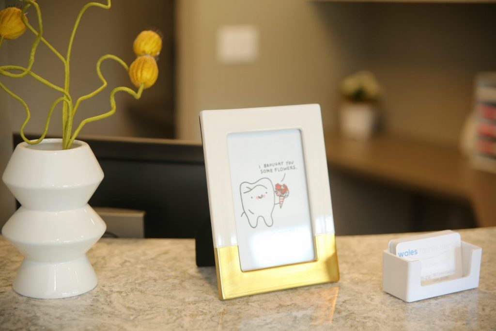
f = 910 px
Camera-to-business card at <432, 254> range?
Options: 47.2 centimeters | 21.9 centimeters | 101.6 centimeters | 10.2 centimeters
101.6 centimeters

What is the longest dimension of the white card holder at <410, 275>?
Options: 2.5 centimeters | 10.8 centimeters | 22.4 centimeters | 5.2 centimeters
10.8 centimeters

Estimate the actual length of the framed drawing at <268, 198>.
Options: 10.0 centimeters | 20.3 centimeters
20.3 centimeters

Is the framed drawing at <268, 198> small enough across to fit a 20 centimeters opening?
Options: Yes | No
Yes

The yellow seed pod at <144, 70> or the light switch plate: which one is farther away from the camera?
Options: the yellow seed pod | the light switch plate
the light switch plate

